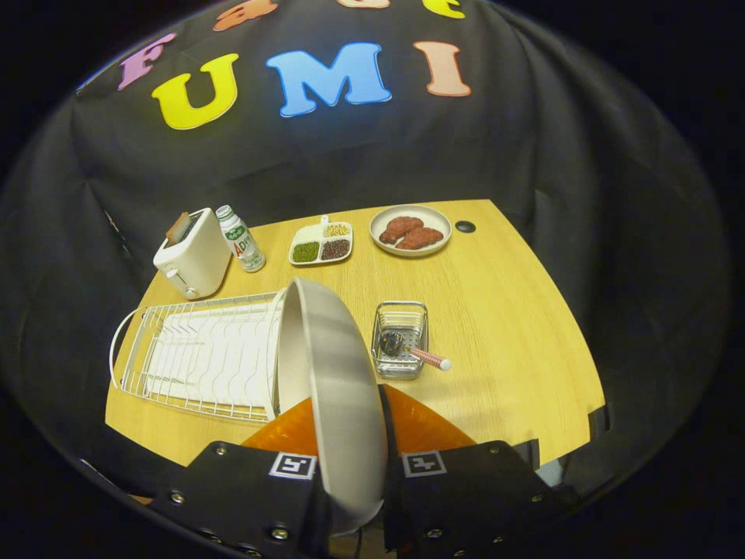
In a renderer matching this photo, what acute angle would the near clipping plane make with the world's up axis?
48 deg.
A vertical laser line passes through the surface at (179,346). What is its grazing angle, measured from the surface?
86 deg.
